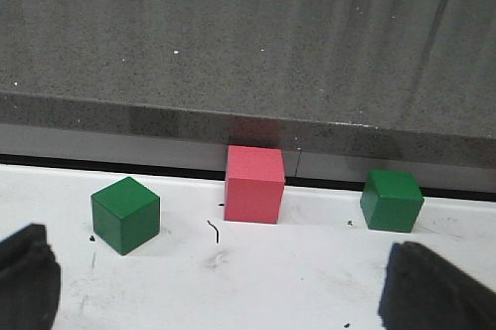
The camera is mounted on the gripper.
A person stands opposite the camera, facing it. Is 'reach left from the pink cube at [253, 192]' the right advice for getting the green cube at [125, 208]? no
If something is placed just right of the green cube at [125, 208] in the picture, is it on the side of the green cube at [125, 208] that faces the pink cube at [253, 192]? yes
